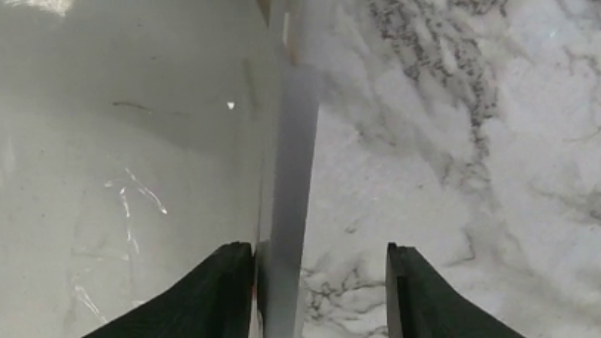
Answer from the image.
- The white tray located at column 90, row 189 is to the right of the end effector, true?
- no
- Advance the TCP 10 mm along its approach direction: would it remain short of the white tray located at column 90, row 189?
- yes
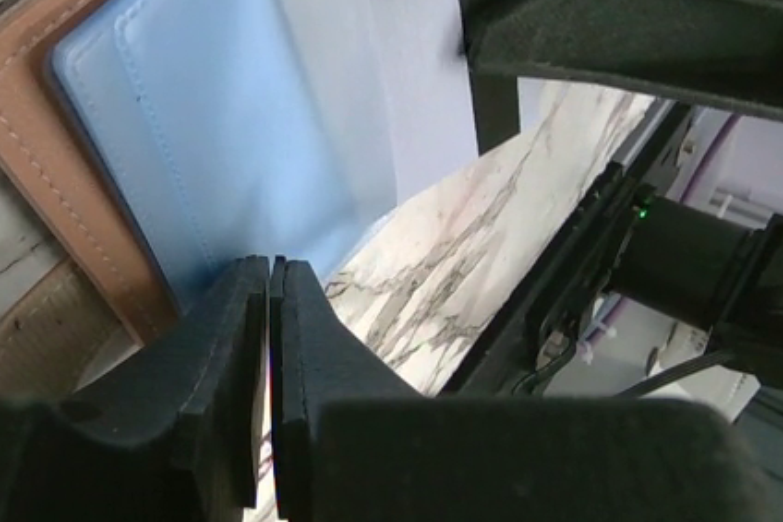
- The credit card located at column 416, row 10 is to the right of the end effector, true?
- yes
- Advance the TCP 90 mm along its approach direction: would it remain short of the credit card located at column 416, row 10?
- no
